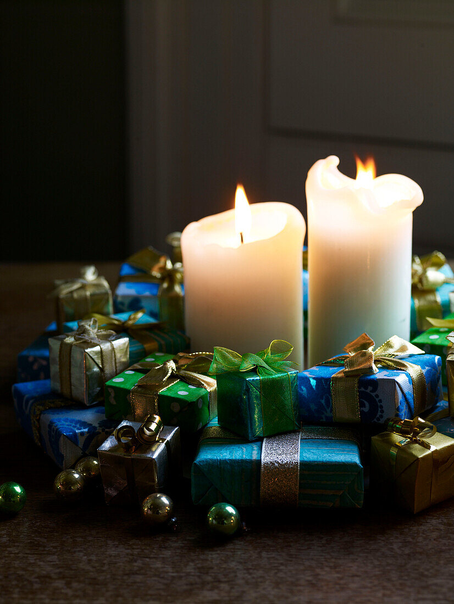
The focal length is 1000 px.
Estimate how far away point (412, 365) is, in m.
0.608
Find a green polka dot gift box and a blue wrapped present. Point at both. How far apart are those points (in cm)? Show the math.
Green polka dot gift box: at (168, 397), depth ≈ 59.5 cm
Blue wrapped present: at (277, 470), depth ≈ 55.1 cm
Offset in the image plane ≈ 7.2 cm
Depth offset = 59.5 - 55.1 = 4.4 cm
Straight-line distance = sqrt(offset in the image plane^2 + depth offset^2) = sqrt(7.2^2 + 4.4^2) = 8.4 cm
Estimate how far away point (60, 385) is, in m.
0.656
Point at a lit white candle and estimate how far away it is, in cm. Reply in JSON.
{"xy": [358, 257], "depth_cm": 67.5}
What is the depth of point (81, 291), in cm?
78.3
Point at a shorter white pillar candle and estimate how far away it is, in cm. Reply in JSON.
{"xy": [245, 280], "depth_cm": 67.0}
